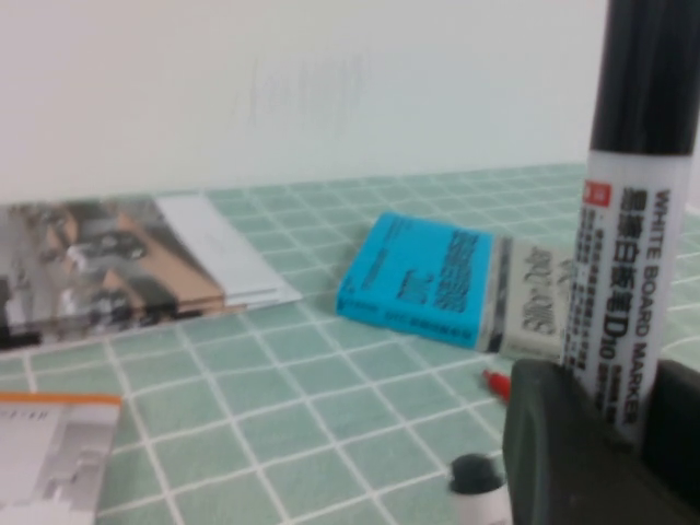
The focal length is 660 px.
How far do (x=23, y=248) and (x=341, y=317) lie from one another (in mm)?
266

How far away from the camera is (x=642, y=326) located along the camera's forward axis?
0.325 feet

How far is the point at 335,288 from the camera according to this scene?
0.568 metres

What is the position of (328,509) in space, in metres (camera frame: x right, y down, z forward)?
(-0.012, 0.125, 0.347)

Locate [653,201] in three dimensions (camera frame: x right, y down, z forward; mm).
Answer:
(42, -9, 94)

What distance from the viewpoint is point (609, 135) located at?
95 mm

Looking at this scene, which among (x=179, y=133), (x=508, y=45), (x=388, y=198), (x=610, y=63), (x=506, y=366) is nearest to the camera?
(x=610, y=63)

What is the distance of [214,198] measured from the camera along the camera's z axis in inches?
28.47

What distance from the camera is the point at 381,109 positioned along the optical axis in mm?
816

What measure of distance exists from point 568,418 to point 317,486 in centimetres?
28.7

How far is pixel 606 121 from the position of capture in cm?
9.5

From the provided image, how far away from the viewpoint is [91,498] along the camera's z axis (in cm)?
31.4

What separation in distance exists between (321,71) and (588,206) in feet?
2.272

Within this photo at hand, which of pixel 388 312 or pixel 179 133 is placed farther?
pixel 179 133

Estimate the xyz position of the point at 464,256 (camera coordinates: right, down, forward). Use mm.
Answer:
(102, -11, 604)

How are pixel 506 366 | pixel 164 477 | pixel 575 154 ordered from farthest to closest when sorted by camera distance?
pixel 575 154 > pixel 506 366 > pixel 164 477

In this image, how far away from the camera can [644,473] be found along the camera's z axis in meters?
0.076

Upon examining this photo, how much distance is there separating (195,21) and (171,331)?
344 mm

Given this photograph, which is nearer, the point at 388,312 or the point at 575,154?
the point at 388,312

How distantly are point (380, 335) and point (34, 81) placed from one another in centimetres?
39.8

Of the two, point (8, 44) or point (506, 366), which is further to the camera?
point (8, 44)

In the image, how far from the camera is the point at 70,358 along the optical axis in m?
0.437
